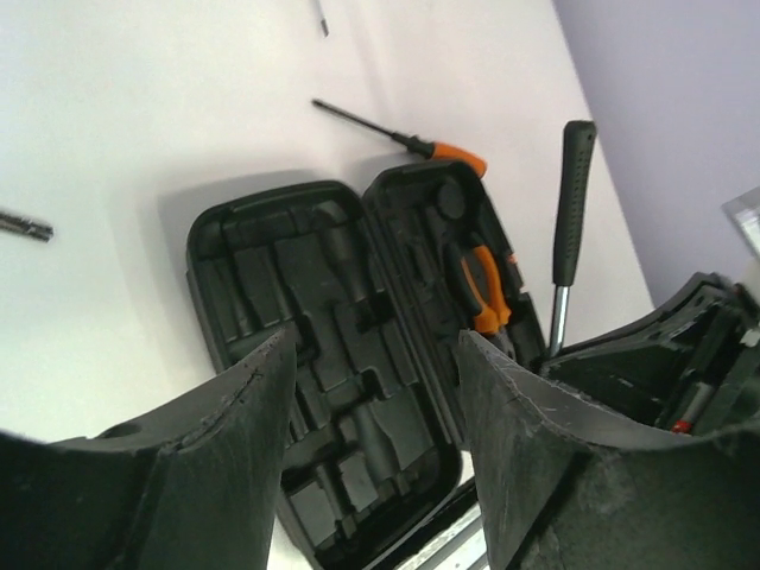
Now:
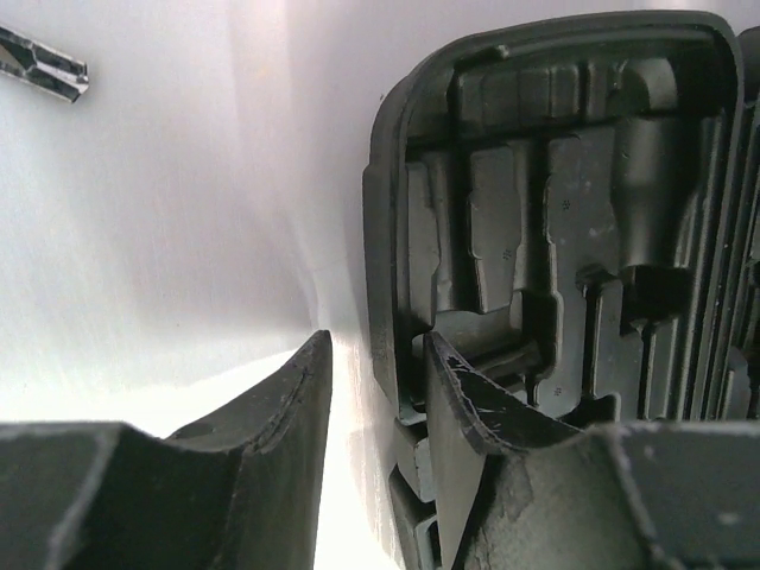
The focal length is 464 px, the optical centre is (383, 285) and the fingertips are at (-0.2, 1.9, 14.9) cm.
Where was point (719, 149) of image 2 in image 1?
[368, 231]
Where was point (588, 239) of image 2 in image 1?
[321, 286]
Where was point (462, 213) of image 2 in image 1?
[238, 280]
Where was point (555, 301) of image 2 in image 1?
[307, 317]
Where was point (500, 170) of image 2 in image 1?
[250, 258]
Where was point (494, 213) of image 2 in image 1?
[253, 276]
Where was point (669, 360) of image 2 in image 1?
[401, 344]
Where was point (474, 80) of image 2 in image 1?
[231, 225]
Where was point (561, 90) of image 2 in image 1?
[282, 223]
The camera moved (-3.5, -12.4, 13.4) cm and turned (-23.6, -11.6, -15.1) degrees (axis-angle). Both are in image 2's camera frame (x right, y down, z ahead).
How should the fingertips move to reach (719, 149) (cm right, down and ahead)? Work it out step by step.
In image 1: (368, 231)
Lens distortion: small
With the camera's turn undone = (368, 231) rotated by (23.6, 11.6, 15.1) degrees = (514, 24)
Shift in x = 514 - 719 = -205 px
Pixels from centre = 514 - 383 = 131 px
Depth = (focal length * move right - pixels from centre * move ahead) / shift = (464 * (-3.5) - 131 * 13.4) / (-205) = (-1624 - 1755.4) / (-205) = -3379.4 / (-205) = 16.5 cm
Right of the camera ≈ 12.1 cm
Down from the camera ≈ -4.9 cm
Offset = (right, down, depth) - fingertips = (12.1, -4.9, 16.5) - (-0.2, 1.9, 14.9) = (12.3, -6.8, 1.6) cm
Between the fingers? no
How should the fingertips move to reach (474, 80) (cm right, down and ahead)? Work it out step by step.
In image 1: (231, 225)
Lens distortion: small
With the camera's turn undone = (231, 225) rotated by (23.6, 11.6, 15.1) degrees = (364, -16)
Shift in x = 364 - 474 = -110 px
Pixels from centre = 364 - 383 = -19 px
Depth = (focal length * move right - pixels from centre * move ahead) / shift = (464 * (-3.5) - (-19) * 13.4) / (-110) = (-1624 - (-254.6)) / (-110) = -1369.4 / (-110) = 12.4 cm
Right of the camera = (x - centre x) * depth / focal length = (474 - 383) * 12.4 / 464 = 2.4 cm
Down from the camera = (y - centre y) * depth / focal length = (80 - 285) * 12.4 / 464 = -5.5 cm
Offset = (right, down, depth) - fingertips = (2.4, -5.5, 12.4) - (-0.2, 1.9, 14.9) = (2.6, -7.4, -2.5) cm
Between the fingers? no
